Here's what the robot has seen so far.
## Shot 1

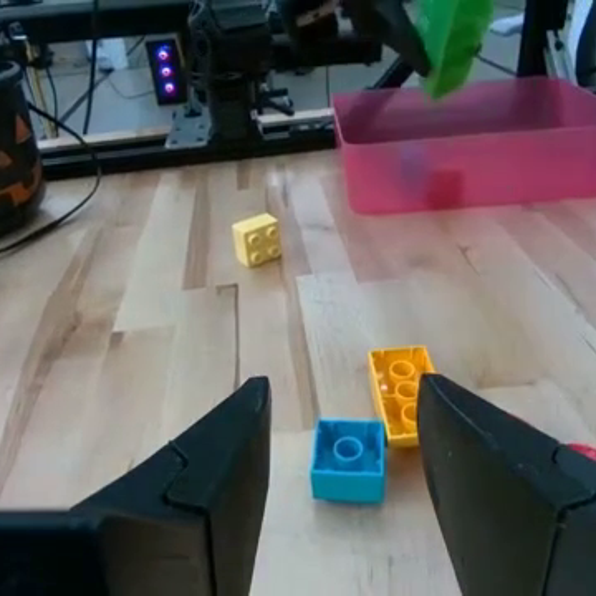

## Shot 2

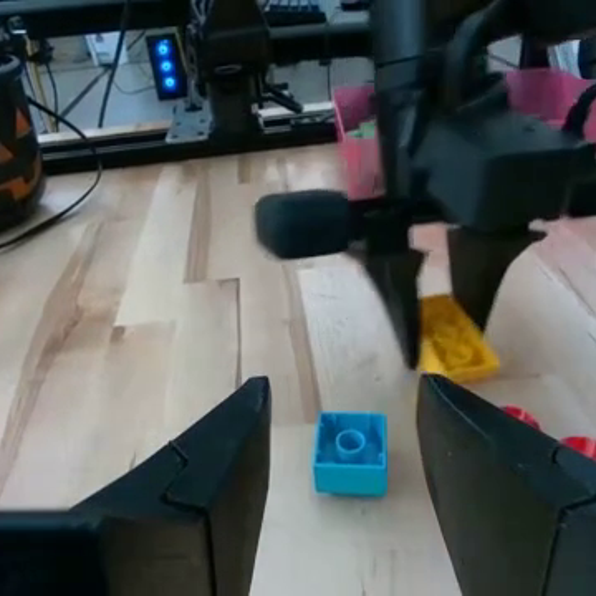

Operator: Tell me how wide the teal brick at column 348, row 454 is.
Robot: 1.3 inches
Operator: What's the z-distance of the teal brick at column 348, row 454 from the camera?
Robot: 9.2 inches
